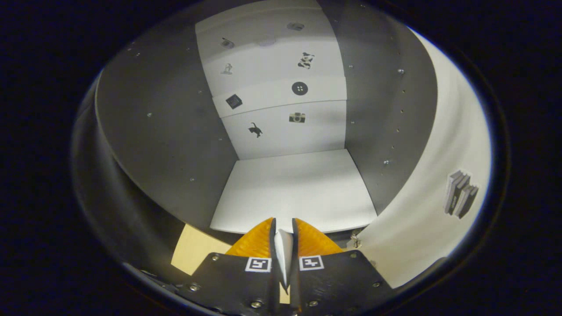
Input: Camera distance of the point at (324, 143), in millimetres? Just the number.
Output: 418
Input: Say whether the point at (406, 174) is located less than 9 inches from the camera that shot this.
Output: Yes.
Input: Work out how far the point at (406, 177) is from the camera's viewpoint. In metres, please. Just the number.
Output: 0.141
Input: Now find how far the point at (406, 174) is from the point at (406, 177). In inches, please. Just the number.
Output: 0.2
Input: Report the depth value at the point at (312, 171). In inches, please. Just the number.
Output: 13.9
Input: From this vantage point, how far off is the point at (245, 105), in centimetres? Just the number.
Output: 34.8
